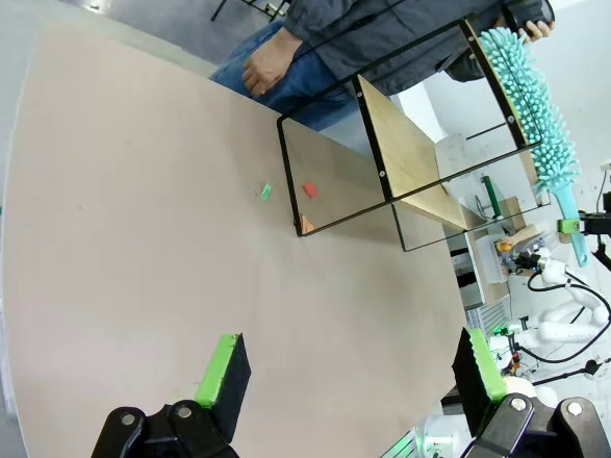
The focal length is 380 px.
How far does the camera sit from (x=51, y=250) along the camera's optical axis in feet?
0.893

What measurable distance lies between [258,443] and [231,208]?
28.5 cm

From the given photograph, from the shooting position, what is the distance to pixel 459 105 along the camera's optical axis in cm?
264.9

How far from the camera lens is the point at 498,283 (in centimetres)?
220.1

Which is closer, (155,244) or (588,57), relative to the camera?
(155,244)

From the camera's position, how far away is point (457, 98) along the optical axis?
2629 mm

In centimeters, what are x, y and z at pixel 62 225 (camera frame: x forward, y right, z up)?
(28.8, -21.6, 0.4)

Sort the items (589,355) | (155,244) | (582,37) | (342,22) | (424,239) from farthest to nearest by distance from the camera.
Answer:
(589,355)
(582,37)
(424,239)
(342,22)
(155,244)

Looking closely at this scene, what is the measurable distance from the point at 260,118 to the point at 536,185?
45.2 cm

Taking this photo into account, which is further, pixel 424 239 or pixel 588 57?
pixel 588 57

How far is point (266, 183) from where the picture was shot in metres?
0.543

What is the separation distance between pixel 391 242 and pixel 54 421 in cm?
73.7

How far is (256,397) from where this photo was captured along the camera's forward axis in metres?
0.397

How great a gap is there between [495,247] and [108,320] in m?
2.461

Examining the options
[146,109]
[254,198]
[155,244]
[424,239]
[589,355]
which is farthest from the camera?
[589,355]

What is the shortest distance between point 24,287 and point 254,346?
0.859 ft

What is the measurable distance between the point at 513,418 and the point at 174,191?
1.290 ft

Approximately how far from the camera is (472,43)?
1.359 ft

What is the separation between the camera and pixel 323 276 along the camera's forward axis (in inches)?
22.71

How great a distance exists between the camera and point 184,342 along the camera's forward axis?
1.153 feet

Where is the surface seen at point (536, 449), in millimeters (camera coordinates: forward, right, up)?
(84, 69, -66)

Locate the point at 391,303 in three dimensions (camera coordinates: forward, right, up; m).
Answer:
(0.736, 0.174, -0.150)

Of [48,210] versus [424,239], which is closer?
[48,210]
